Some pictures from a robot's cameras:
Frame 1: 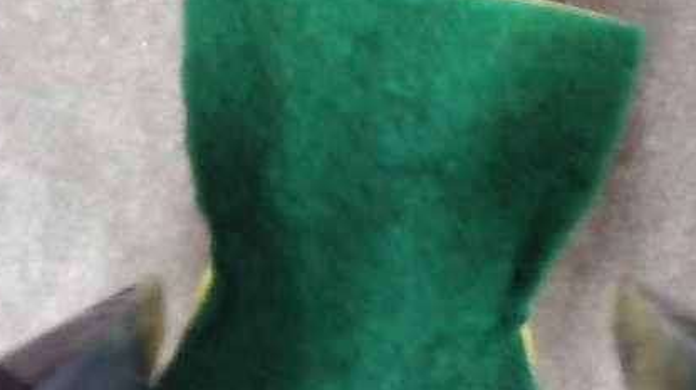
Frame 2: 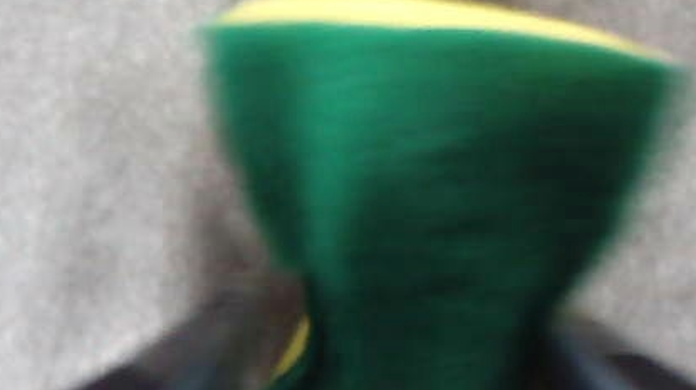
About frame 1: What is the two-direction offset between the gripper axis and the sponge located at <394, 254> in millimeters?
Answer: 1 to the right, 18 up
